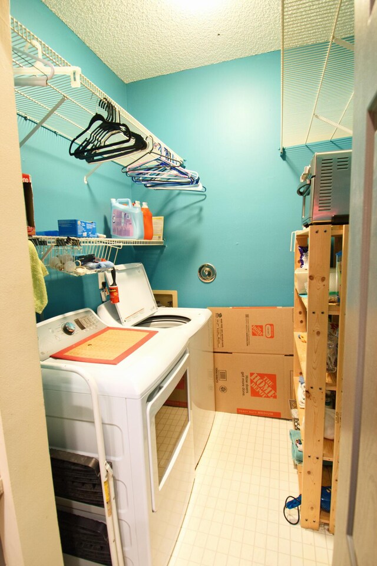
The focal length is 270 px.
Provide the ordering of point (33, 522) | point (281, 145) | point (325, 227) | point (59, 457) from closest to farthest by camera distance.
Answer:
point (33, 522), point (59, 457), point (325, 227), point (281, 145)

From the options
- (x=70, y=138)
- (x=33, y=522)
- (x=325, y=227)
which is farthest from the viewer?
(x=70, y=138)

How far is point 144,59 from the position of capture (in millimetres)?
2207

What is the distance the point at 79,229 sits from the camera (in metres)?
1.39

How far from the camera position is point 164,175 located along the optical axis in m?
2.11

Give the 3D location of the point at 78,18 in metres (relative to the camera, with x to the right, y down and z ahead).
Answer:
(-0.71, -1.71, 1.74)

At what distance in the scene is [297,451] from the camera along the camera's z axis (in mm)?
1691

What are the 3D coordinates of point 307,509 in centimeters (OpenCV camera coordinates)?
(63, 121, 144)

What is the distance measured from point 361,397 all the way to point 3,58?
1.09m

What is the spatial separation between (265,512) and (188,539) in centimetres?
45

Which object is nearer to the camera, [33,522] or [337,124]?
[33,522]

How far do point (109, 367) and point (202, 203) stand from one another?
179cm

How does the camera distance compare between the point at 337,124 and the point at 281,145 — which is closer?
the point at 337,124

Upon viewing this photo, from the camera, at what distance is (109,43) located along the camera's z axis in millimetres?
1993

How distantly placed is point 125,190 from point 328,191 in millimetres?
1867

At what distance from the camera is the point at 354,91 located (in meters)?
0.54

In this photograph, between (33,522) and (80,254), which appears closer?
(33,522)

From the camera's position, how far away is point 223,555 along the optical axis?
134 centimetres

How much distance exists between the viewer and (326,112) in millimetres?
1831

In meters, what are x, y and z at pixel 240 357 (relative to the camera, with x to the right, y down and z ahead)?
(0.45, 0.66, 2.37)

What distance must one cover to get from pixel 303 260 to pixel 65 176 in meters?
1.71

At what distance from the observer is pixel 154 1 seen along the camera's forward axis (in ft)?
5.39

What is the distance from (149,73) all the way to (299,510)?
3419 millimetres
